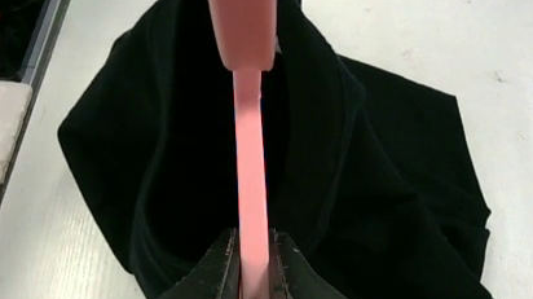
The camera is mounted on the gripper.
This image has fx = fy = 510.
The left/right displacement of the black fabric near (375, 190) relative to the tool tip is 0.085 metres right.
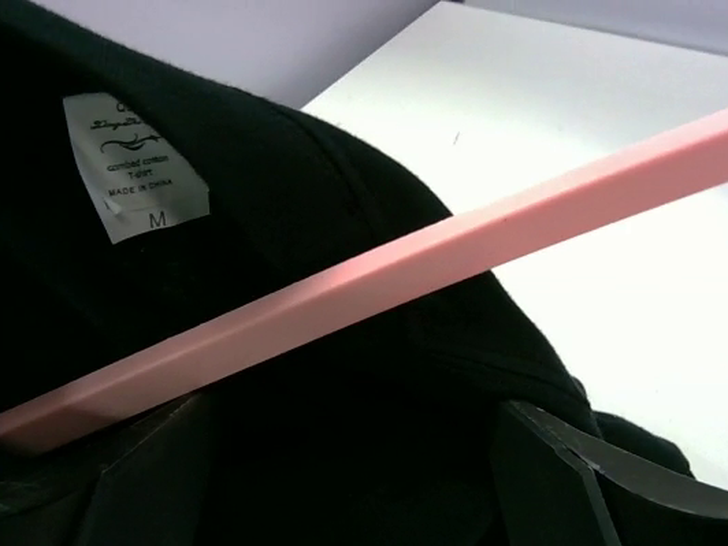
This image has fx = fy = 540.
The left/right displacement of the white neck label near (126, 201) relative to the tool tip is 0.062 metres left.
